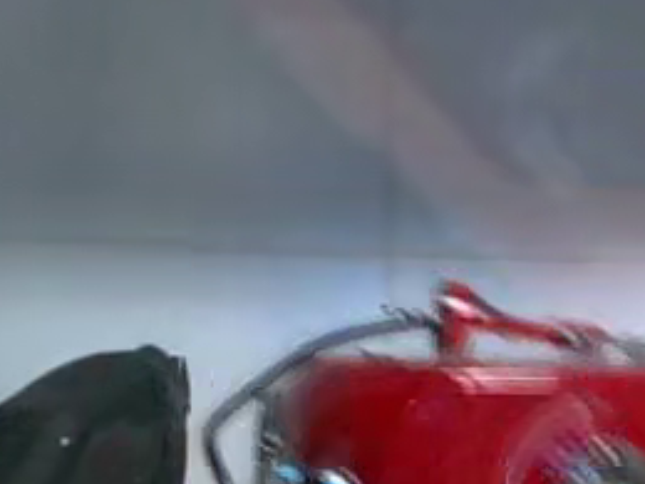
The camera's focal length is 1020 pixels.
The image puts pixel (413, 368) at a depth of 43.0 cm.
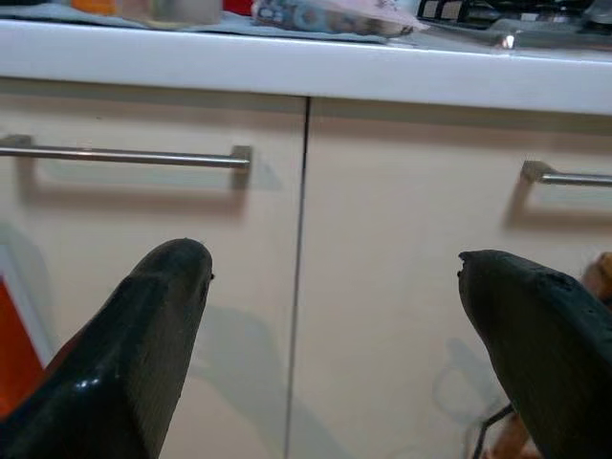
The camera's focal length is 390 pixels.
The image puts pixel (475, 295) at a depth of 9.6 cm.
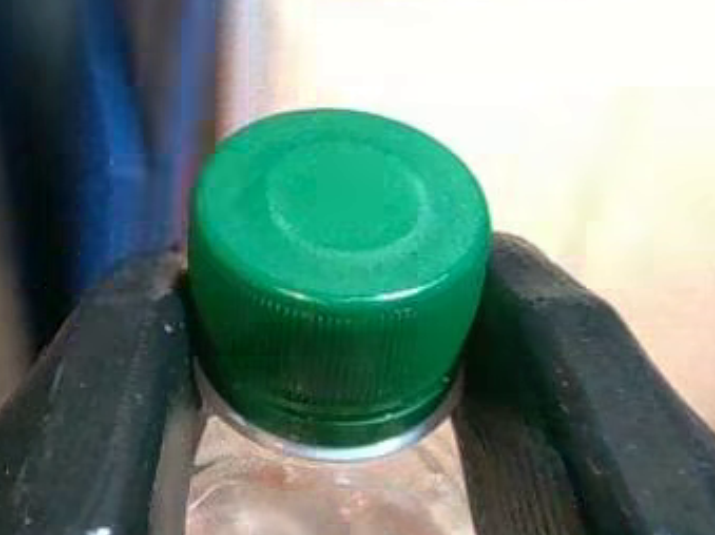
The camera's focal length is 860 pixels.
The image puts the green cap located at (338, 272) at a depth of 7.3 cm.
